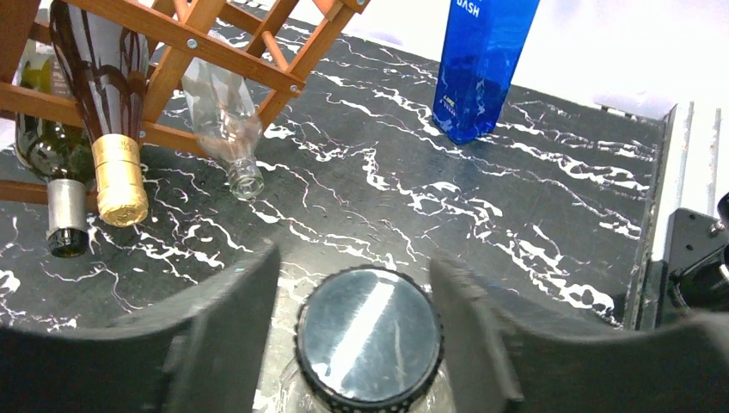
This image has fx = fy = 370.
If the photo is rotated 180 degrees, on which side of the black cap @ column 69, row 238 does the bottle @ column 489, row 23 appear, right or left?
Left
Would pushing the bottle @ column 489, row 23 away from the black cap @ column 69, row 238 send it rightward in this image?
Yes
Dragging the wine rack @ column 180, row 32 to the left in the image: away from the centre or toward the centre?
Away from the centre
